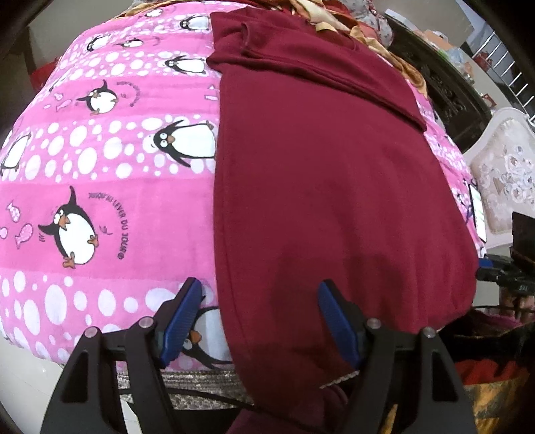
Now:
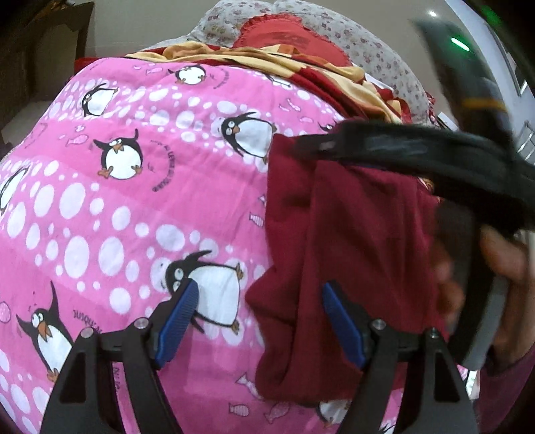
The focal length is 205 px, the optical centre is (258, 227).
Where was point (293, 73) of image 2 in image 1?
out of view
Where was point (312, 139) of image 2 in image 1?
moved
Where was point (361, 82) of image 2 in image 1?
out of view
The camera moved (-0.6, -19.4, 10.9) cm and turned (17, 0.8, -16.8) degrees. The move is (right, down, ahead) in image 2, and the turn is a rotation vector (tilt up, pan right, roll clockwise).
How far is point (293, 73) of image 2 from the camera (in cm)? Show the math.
In image 1: out of view, so can't triangulate
Estimated depth ≈ 22.1 cm
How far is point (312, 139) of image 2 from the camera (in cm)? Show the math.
In image 1: it moved, so can't triangulate
Estimated depth ≈ 13.2 cm
